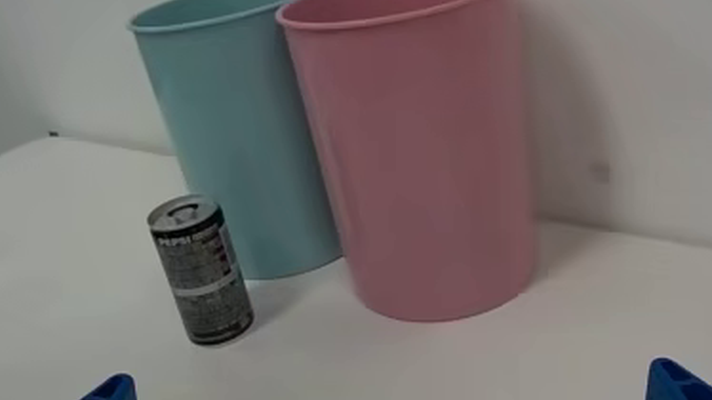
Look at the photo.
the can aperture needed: 5 cm.
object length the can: 11 cm.
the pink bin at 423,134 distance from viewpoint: 47 cm.
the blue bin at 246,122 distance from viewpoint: 57 cm.
